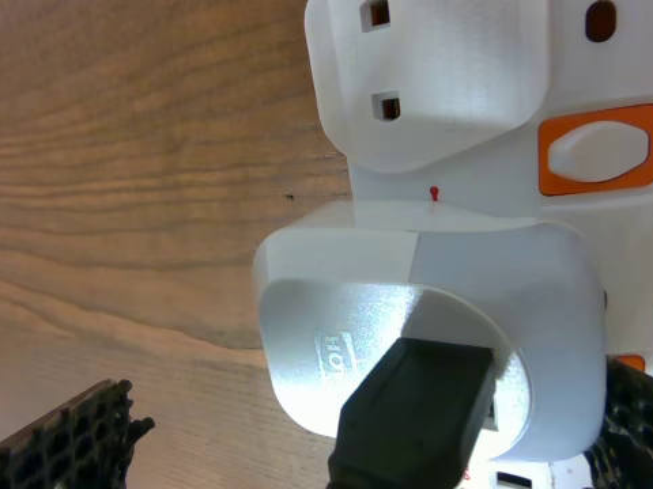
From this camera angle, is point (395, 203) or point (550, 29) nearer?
point (550, 29)

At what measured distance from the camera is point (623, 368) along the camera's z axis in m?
0.08

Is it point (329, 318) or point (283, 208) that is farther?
point (283, 208)

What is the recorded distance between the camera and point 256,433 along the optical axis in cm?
20.4

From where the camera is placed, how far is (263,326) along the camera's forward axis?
9.2cm

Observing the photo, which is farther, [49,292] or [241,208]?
[49,292]

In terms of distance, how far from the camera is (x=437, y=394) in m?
0.06

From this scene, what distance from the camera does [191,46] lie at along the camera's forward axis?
0.14m

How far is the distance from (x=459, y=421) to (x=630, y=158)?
2.49 inches

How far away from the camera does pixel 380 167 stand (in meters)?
0.10

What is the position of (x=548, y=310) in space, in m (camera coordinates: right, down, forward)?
(0.035, 0.010, 0.068)

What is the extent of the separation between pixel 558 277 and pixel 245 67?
0.365ft

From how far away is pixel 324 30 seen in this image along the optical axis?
0.303ft

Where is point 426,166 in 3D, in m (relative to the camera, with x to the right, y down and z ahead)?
(0.022, -0.017, 0.096)

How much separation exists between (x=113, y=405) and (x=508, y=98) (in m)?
0.10

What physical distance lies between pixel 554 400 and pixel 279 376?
5.3 centimetres

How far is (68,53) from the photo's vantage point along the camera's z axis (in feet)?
0.57

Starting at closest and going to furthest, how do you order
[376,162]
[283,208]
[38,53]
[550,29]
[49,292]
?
1. [550,29]
2. [376,162]
3. [283,208]
4. [38,53]
5. [49,292]

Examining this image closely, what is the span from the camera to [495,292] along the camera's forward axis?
0.229 ft

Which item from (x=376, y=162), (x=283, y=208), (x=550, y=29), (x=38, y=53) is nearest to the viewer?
(x=550, y=29)

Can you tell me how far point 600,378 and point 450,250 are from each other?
0.03 metres

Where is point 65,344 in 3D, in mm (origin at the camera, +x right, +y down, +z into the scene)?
(-152, 59, 259)

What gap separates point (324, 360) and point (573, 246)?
49 mm
